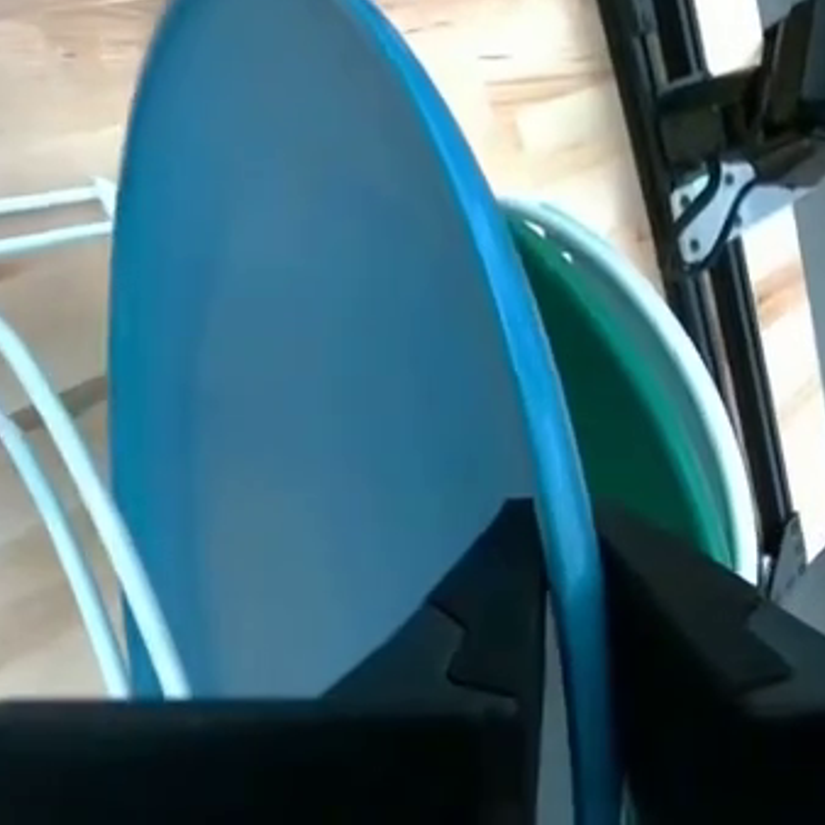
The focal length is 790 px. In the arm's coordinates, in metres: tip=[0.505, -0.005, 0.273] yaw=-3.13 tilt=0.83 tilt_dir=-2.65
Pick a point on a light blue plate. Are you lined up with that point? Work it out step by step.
Light blue plate: at (320, 362)
Going straight down, the gripper lands at: (20, 430)
Error right in the image ~ 0.008 m
Error up in the image ~ 0.024 m
Image right, in the arm's axes = (cos(yaw), sin(yaw)) = (cos(-3.13), sin(-3.13)) = (-1.000, -0.012)
Image up, in the arm's axes = (-sin(yaw), cos(yaw)) = (0.012, -1.000)
Move = error right * image right + error up * image up = 0.008 * (-1.000, -0.012) + 0.024 * (0.012, -1.000) = (-0.008, -0.024) m
Target = tip + move = (0.505, -0.005) + (-0.008, -0.024) = (0.497, -0.029) m
Length of the move = sqrt((-0.008)**2 + (-0.024)**2) = 0.025 m
Lined up (within 0.02 m)? 0.025 >= 0.02, so no
